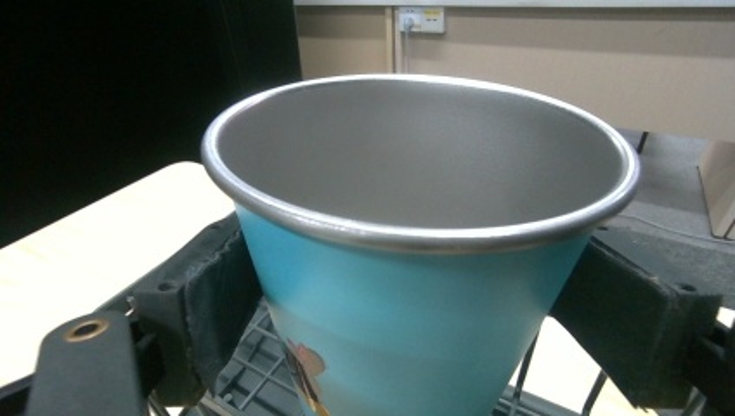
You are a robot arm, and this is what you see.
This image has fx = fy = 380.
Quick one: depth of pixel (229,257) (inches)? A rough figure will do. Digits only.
3
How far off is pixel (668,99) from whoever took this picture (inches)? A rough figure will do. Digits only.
43
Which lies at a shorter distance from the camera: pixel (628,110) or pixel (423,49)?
pixel (628,110)
